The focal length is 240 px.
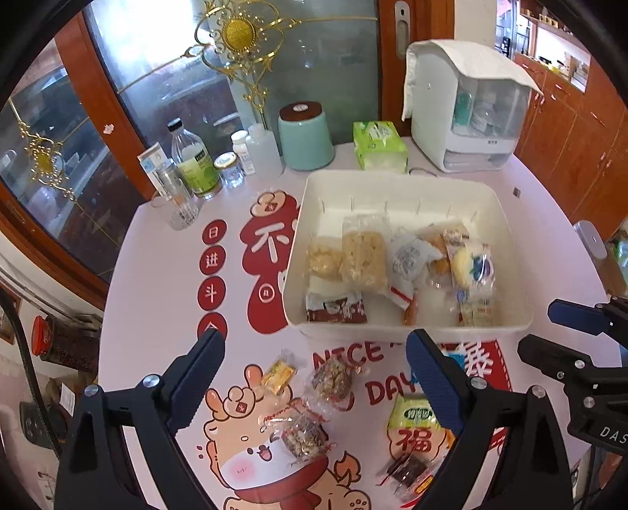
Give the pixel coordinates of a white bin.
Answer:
(506, 220)

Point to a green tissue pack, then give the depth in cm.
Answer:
(379, 145), 42.4 cm

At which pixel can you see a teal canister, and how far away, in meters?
(306, 137), 0.432 meters

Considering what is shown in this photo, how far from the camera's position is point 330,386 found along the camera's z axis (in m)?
0.260

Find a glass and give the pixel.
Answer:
(179, 208)

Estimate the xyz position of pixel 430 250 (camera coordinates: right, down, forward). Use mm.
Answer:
(165, -22, 310)

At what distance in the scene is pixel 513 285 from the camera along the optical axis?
0.823ft

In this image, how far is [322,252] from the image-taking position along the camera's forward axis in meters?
0.355

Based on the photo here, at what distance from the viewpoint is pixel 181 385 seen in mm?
67

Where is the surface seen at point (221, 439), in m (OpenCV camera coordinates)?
(-0.128, 0.243, 0.257)

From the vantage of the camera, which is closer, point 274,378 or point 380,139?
point 274,378

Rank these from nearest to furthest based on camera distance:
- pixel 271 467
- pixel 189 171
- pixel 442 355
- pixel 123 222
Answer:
pixel 442 355 → pixel 271 467 → pixel 189 171 → pixel 123 222

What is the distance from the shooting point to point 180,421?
0.060 metres

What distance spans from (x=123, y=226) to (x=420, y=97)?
131.9cm

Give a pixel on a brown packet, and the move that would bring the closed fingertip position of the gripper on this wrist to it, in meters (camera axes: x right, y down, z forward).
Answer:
[336, 310], offset (0.031, 0.024, 0.183)

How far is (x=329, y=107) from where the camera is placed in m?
0.499

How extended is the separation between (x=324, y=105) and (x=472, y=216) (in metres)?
0.418

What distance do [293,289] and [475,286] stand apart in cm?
23.7

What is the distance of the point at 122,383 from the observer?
12.06 inches

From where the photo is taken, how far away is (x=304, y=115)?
0.402m

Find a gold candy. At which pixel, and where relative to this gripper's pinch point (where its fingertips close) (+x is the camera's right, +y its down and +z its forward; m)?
(278, 374), offset (-0.044, 0.103, 0.155)

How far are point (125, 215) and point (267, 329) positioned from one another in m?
1.126
